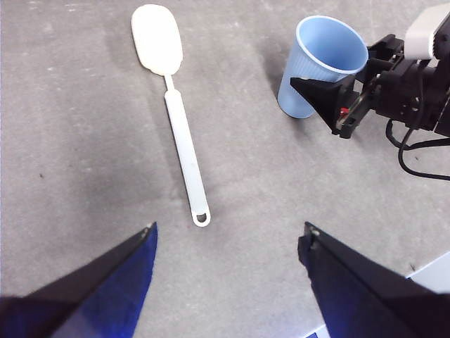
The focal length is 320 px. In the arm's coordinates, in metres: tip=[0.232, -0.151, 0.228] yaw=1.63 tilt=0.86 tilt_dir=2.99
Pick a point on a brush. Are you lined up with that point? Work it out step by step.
Brush: at (183, 151)
Where the gripper would land if it went straight down: (178, 301)
Error right in the image: about -0.007 m
Error up in the image: about 0.155 m
Image right, in the arm's axes = (cos(yaw), sin(yaw)) = (cos(1.63), sin(1.63)) = (-0.059, 0.998)
Image up, in the arm's axes = (-sin(yaw), cos(yaw)) = (-0.998, -0.059)
Move = error right * image right + error up * image up = -0.007 * (-0.059, 0.998) + 0.155 * (-0.998, -0.059) = (-0.154, -0.016) m
Target = tip + move = (0.232, -0.151) + (-0.154, -0.016) = (0.078, -0.167) m
Length of the move = sqrt((-0.154)^2 + (-0.016)^2) = 0.155 m
Lined up (within 0.02 m)? 0.155 >= 0.02, so no
